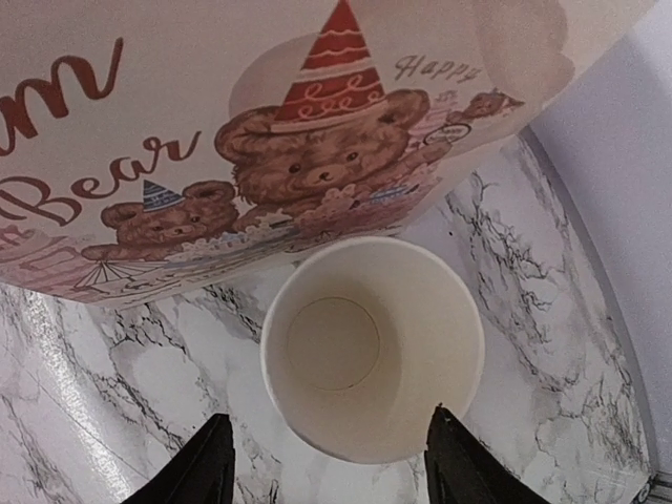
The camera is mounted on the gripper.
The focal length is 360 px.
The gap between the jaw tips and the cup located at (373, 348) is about 13 centimetres.
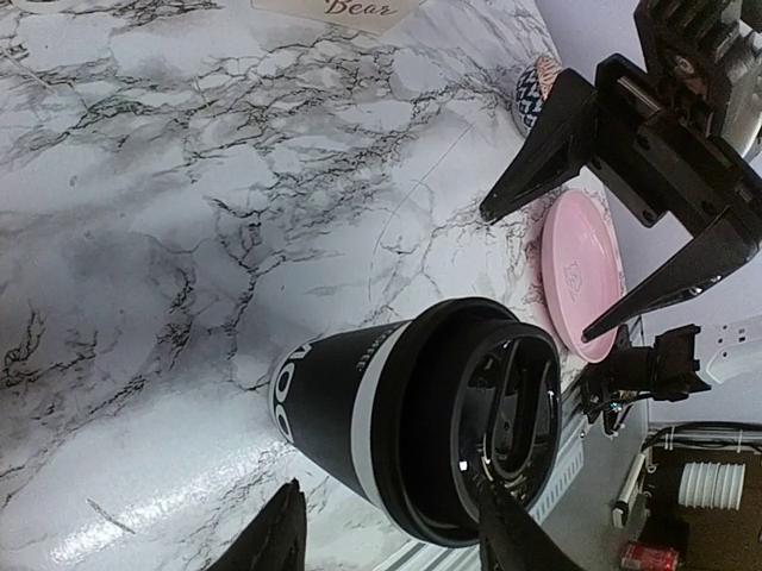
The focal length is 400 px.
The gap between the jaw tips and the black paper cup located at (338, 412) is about 4 centimetres.
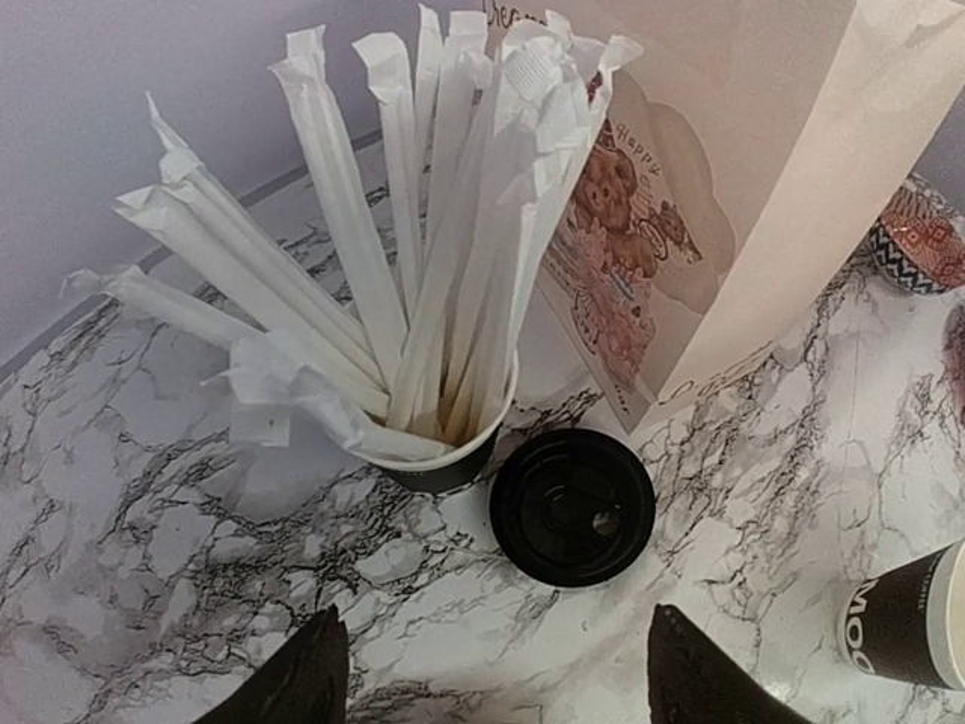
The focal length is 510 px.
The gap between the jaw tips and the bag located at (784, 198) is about 15 centimetres.
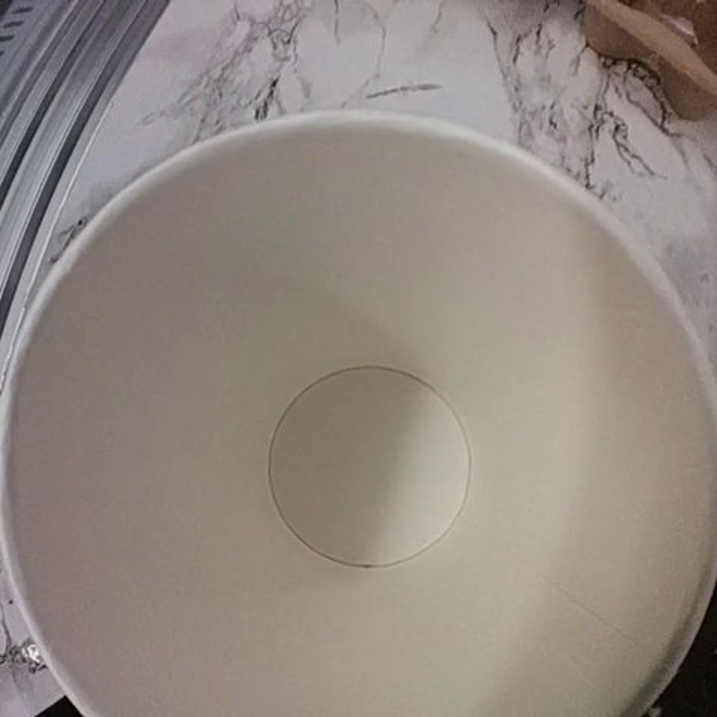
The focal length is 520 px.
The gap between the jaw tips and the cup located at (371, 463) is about 5 centimetres.
